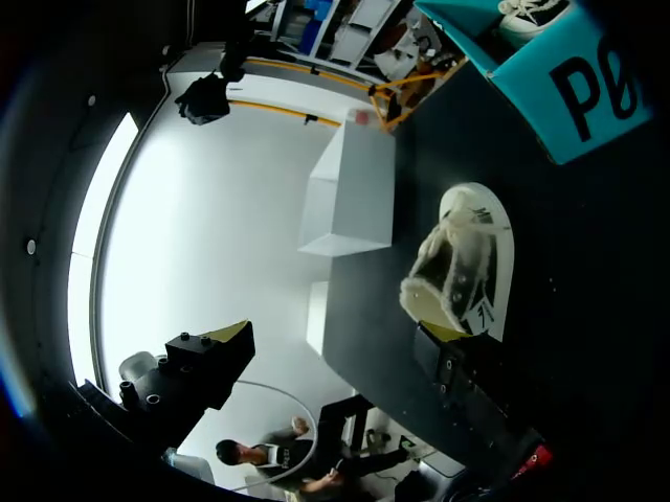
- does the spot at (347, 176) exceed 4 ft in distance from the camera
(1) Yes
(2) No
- 2
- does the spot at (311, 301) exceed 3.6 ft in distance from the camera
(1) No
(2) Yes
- 2
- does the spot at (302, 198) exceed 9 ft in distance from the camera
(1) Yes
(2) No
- 2
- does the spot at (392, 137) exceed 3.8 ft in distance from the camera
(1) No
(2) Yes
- 1
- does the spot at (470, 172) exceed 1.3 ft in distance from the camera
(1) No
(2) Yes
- 1
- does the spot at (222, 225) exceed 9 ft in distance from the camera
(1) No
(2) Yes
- 1
